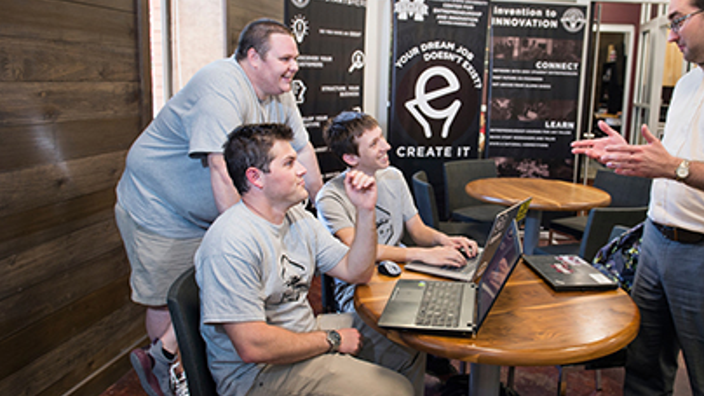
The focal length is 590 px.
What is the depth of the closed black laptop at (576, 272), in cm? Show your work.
Opposite edges: (523, 257), (617, 287)
True size ~ 32.4 cm
Apparent size = sqrt((617 - 523)**2 + (287 - 257)**2) = 99 px
Depth = focal length * true size / apparent size = 590 * 32.4 / 99 = 193.1 cm
